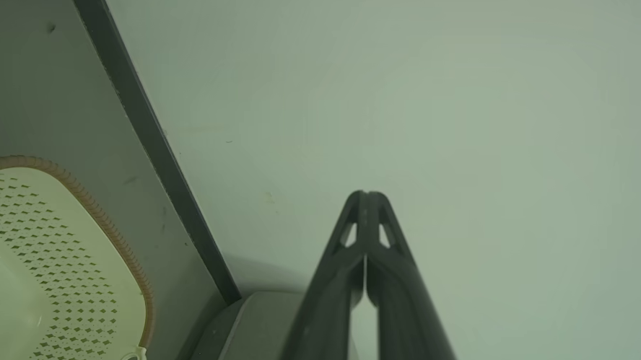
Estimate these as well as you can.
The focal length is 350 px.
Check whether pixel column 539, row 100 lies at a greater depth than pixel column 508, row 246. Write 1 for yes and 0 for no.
0

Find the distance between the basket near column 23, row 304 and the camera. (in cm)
Approximately 47.2 centimetres.

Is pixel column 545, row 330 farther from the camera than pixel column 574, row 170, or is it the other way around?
pixel column 545, row 330

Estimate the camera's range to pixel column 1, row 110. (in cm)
It's roughly 48.6 centimetres from the lens.

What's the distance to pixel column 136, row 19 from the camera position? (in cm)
Roughly 55.6 centimetres.

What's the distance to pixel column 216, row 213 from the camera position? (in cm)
72.6 centimetres.

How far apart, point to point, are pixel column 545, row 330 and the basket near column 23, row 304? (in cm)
Best guess: 90.3 centimetres.

